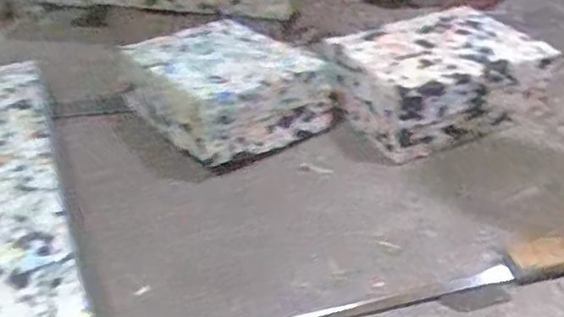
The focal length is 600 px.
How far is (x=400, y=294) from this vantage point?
0.503m

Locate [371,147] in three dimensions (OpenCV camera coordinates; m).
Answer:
(0.101, -0.012, 0.679)

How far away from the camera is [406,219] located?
58.4 cm

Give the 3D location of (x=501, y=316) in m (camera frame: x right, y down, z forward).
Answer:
(0.176, 0.126, 0.482)

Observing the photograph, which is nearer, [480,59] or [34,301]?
[34,301]

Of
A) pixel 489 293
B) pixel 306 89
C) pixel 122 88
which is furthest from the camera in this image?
pixel 122 88

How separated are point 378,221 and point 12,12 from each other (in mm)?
782

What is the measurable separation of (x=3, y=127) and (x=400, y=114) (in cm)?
42.6

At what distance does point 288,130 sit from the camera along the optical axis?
2.193 feet

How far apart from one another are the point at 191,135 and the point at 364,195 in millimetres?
188

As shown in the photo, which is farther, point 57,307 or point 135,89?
point 135,89

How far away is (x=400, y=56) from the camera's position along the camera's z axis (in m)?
0.677

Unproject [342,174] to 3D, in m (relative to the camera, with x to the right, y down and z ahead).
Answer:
(0.065, 0.017, 0.643)

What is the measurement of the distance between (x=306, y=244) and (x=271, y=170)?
0.121 m

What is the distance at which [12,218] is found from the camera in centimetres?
53.2

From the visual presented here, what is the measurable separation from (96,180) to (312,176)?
0.769 feet

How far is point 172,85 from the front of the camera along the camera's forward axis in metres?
0.641

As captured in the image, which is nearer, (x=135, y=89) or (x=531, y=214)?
(x=531, y=214)

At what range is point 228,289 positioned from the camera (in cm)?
51.1

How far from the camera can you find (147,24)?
0.928 meters

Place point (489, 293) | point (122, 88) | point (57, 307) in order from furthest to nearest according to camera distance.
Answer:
1. point (122, 88)
2. point (489, 293)
3. point (57, 307)

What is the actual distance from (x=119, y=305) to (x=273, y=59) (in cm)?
32.2

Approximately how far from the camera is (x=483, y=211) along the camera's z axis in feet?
1.936
